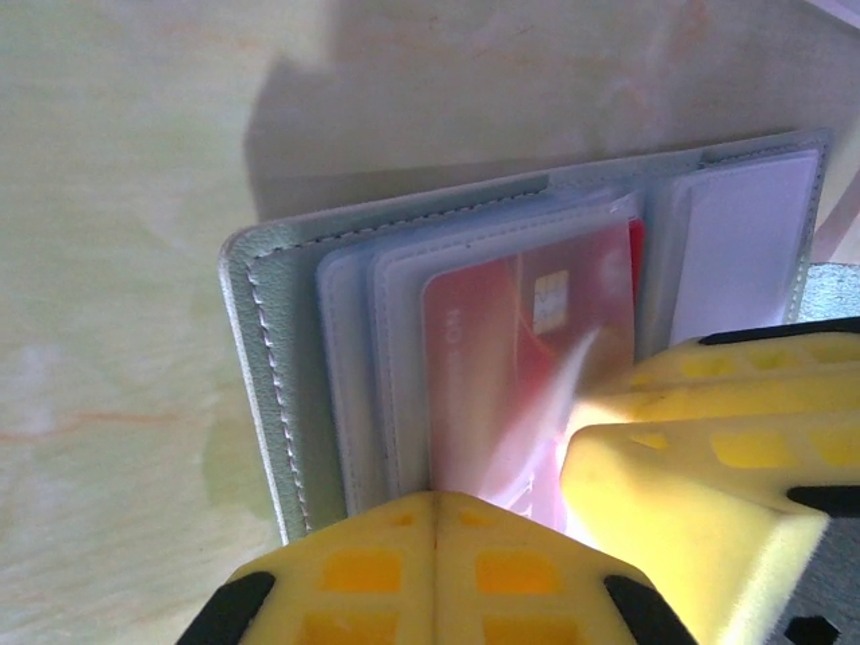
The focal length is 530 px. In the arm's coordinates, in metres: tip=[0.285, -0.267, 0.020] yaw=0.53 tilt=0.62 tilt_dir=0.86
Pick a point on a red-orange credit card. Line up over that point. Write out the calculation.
Red-orange credit card: at (511, 336)
Spot straight below the gripper: (436, 487)
Gap right in the picture ≈ 0.013 m
Gap up in the picture ≈ 0.027 m
Picture right, in the arm's axes = (cos(yaw), sin(yaw)) = (cos(0.53), sin(0.53)) = (0.863, 0.506)
Picture up, in the arm's axes = (-sin(yaw), cos(yaw)) = (-0.506, 0.863)
Move = gap right × picture right + gap up × picture up = 0.013 × (0.863, 0.506) + 0.027 × (-0.506, 0.863) = (-0.002, 0.030) m
New position = tip + move = (0.285, -0.267) + (-0.002, 0.030) = (0.283, -0.237) m
Length of the move = √((-0.002)² + 0.030²) = 0.030 m
Lined up to begin with (within 0.02 m)? 0.030 ≥ 0.02, so no
